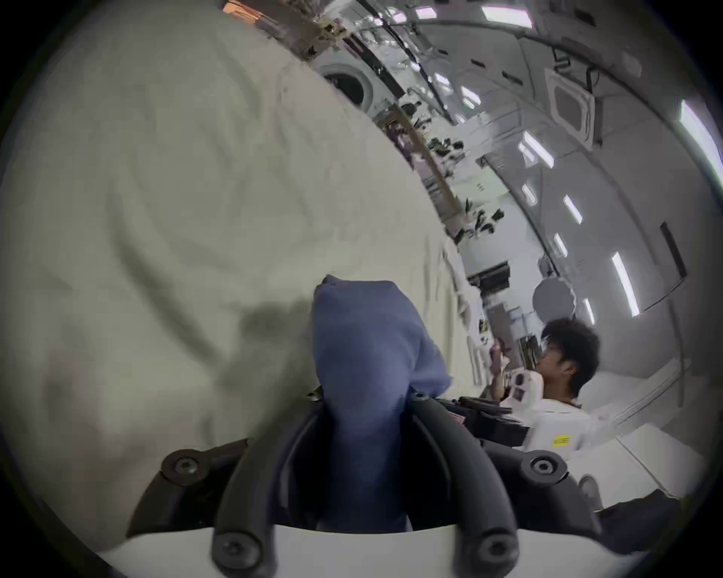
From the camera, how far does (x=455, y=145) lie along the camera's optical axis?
351.4 cm

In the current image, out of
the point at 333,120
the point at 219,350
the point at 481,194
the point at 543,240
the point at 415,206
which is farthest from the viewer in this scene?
the point at 543,240

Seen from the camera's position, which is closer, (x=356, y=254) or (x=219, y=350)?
(x=219, y=350)

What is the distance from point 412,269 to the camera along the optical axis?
15.49 inches

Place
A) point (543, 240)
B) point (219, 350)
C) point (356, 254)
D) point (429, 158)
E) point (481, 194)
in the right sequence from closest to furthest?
point (219, 350) → point (356, 254) → point (429, 158) → point (481, 194) → point (543, 240)

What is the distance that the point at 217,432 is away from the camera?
0.074 m

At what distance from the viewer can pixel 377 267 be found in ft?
0.907

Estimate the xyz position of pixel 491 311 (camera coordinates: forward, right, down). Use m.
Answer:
(3.194, 2.195, 0.373)

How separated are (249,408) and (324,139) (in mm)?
363

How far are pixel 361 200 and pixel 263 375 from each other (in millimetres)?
282

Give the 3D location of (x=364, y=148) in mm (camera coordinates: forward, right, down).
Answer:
(454, 6, -348)

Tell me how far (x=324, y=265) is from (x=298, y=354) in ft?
0.285

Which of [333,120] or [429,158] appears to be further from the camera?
[429,158]

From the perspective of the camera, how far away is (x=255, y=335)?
4.56 inches

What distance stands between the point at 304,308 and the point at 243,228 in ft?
0.239

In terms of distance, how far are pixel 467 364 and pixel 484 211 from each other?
4.300 m

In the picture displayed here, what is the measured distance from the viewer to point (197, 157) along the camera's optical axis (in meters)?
0.107

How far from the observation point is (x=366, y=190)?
1.132ft

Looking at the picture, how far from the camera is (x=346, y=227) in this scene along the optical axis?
0.810 ft

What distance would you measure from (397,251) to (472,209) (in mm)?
4481

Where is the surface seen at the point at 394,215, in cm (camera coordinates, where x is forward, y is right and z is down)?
(42.4, 6.7, -15.4)

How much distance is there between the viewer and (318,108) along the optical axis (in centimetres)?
32.8

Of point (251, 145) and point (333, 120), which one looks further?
point (333, 120)
